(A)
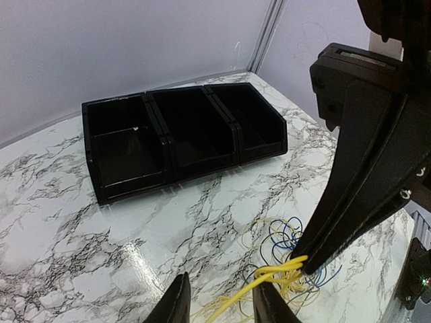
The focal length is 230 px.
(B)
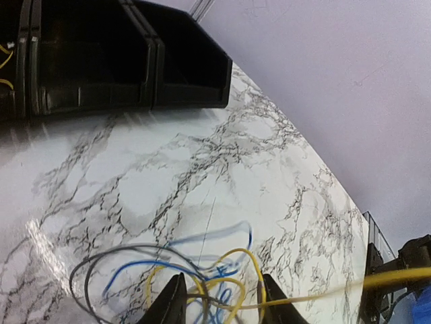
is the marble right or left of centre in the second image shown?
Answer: left
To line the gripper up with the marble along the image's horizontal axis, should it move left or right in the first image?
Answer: left
